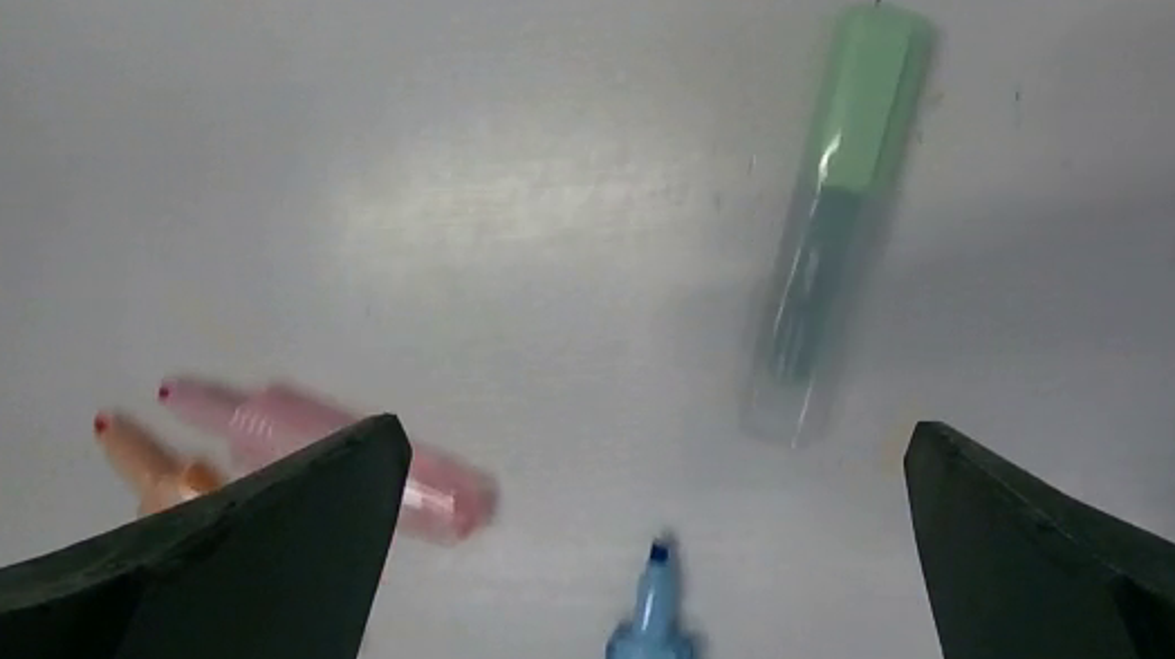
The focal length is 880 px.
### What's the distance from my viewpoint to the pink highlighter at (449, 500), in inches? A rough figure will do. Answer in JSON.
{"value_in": 11}

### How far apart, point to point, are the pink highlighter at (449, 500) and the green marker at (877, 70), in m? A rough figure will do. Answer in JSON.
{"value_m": 0.17}

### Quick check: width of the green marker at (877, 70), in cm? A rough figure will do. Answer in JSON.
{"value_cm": 2}

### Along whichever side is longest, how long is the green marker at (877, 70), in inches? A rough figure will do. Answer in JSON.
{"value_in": 5}

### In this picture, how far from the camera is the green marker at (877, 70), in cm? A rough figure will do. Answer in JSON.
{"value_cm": 22}

